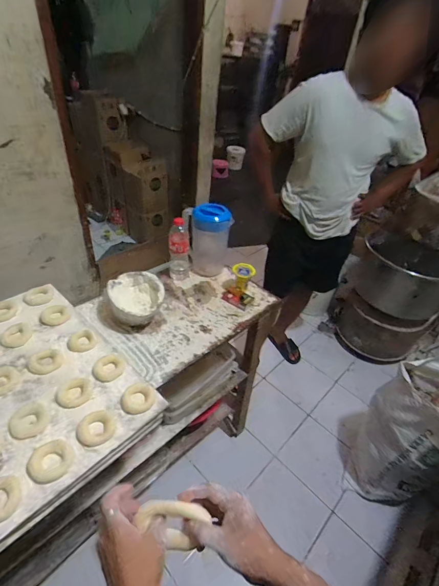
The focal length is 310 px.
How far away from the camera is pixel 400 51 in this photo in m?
1.001

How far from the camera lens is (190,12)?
1.752 metres

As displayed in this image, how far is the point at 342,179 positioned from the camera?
3.951 feet

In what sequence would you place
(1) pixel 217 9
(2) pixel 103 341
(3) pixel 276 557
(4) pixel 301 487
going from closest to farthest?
(3) pixel 276 557
(2) pixel 103 341
(4) pixel 301 487
(1) pixel 217 9

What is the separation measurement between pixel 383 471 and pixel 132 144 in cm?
261.3

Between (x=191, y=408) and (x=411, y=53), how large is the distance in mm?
1314

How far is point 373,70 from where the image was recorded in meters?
1.143

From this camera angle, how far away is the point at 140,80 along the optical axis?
7.235ft

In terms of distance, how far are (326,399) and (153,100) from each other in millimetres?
2284

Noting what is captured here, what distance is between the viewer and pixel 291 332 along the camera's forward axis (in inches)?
79.02

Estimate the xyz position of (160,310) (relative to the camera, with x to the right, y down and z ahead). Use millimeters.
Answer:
(-184, 56, 983)

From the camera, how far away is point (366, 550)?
1.187 meters

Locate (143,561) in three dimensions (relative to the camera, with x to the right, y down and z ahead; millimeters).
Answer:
(-85, 299, 348)

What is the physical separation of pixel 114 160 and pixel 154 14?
102.4cm

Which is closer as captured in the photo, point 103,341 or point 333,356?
point 103,341

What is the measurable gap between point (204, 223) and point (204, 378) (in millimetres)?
547

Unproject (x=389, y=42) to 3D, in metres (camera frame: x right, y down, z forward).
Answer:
(0.562, -0.830, 1.035)

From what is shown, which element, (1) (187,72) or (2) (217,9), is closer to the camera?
(2) (217,9)

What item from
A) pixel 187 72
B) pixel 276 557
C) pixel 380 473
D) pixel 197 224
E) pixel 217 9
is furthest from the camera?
pixel 187 72

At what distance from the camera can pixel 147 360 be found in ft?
2.730

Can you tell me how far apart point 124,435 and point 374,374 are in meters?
1.579

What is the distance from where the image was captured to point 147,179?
2489 mm

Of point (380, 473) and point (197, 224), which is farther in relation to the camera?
point (380, 473)
